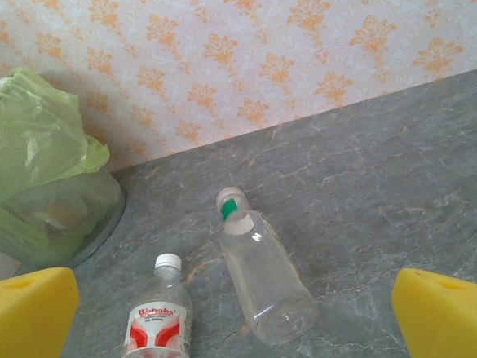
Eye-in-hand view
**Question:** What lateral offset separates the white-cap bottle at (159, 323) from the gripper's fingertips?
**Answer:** Left by 0.075 meters.

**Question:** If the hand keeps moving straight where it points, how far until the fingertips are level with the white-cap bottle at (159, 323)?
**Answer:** 0.148 meters.

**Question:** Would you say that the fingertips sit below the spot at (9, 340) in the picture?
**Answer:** No.

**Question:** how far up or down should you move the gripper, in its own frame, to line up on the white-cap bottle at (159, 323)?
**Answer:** Down by 0.211 meters.

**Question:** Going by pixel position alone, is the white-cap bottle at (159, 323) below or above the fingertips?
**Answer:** Below.

